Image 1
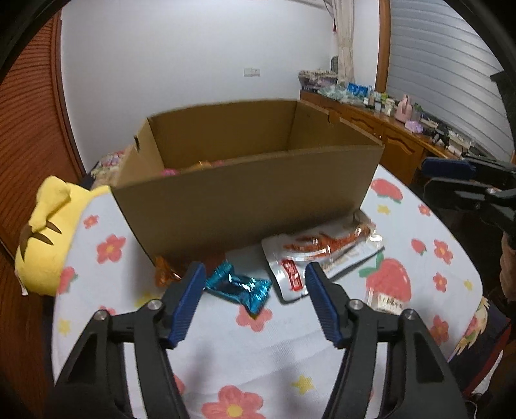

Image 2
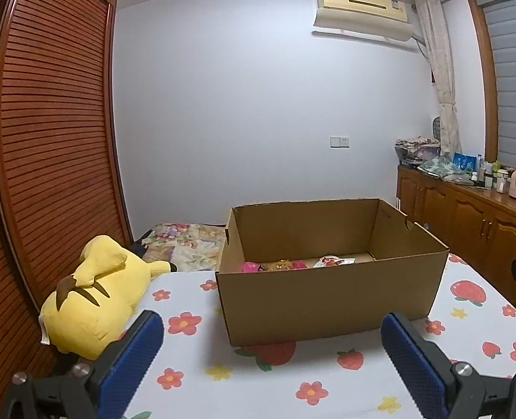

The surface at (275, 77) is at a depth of 196.2 centimetres.
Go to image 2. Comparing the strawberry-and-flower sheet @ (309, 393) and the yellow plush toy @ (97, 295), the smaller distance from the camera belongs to the strawberry-and-flower sheet.
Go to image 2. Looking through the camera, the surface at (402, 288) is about 29.4 centimetres away.
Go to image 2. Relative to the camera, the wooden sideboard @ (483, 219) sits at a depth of 112.6 centimetres.
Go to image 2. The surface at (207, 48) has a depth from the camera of 186.0 centimetres.
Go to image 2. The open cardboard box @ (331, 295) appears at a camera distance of 29.2 centimetres.
